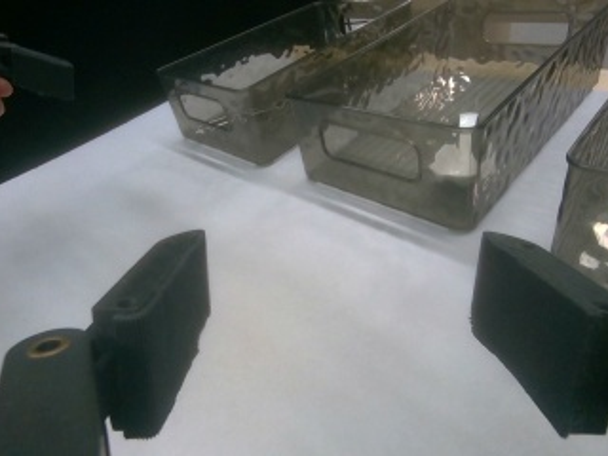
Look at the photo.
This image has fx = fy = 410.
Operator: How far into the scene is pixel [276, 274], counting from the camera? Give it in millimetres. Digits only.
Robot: 279
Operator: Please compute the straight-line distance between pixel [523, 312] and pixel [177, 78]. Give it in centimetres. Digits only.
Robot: 39.8
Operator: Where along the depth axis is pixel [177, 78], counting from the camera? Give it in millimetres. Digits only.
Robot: 404
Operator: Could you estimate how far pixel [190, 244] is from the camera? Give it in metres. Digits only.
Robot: 0.089
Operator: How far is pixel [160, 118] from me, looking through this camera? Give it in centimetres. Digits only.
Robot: 53.7
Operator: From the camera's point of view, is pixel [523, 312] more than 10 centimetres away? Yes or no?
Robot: No
